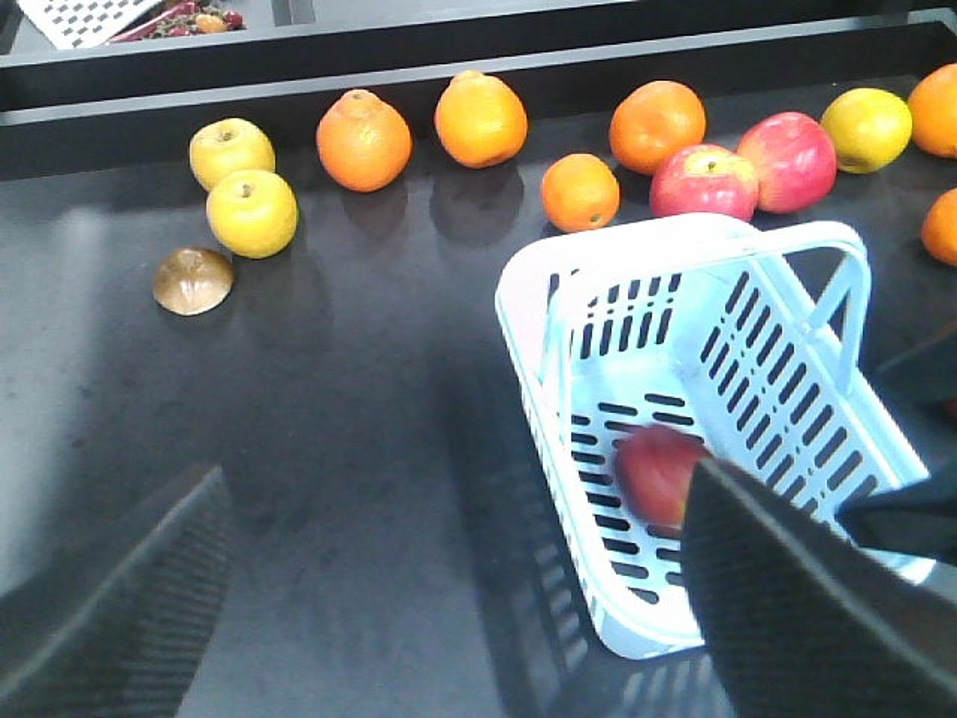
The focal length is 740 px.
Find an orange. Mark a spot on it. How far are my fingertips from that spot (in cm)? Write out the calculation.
Where the fingertips would meet: at (463, 512), depth ≈ 12.0 cm
Orange: at (364, 138), depth ≈ 71.3 cm
Ahead = object depth - fingertip depth = 71.3 - 12.0 = 59.3 cm
Right of the fingertips ≈ -9.4 cm
Down from the fingertips ≈ -21.2 cm
Total distance = sqrt(ahead^2 + right^2 + down^2) = sqrt(59.3^2 + (-9.4)^2 + (-21.2)^2) = 63.7 cm
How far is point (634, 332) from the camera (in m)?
0.60
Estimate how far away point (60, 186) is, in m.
0.78
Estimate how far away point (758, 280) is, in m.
0.51
